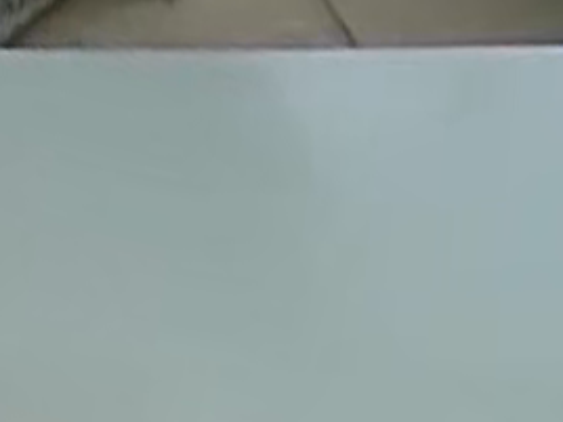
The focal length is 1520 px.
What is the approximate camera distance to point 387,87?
1.798 feet

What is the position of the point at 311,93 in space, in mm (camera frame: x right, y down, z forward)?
(11, -42, 548)

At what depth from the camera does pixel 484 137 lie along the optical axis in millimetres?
583

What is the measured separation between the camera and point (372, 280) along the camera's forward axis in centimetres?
70.8

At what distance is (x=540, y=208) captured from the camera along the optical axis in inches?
25.23

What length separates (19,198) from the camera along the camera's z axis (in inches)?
20.52

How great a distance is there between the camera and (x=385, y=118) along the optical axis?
0.579 metres

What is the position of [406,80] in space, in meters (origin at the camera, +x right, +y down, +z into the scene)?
(0.044, -0.046, 0.537)

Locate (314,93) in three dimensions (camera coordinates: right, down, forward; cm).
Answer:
(1.2, -4.2, 54.8)

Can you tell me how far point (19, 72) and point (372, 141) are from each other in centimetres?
15.1

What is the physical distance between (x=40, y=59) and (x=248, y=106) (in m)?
0.083

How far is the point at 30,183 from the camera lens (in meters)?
0.519

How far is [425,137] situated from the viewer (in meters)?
0.594

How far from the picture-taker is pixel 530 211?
64.5 cm

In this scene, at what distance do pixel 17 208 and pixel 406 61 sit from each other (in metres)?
0.143
